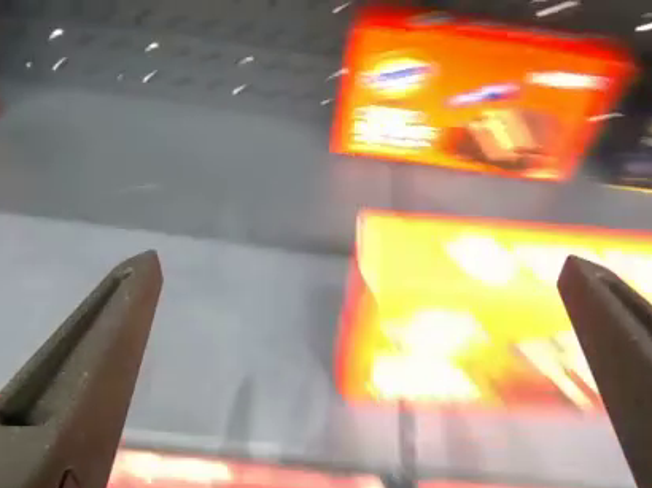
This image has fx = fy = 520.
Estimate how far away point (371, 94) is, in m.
0.38
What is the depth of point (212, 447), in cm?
26.4
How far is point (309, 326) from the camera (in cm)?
31.5
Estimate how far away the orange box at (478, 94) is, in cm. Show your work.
Physical span ≈ 19.8 cm
Edges: (343, 76), (608, 112)
Span in the image = √((608 - 343)² + (112 - 76)²) = 267 px
Depth = focal length × physical span / span in the image = 520 × 19.8 / 267 = 38.6 cm
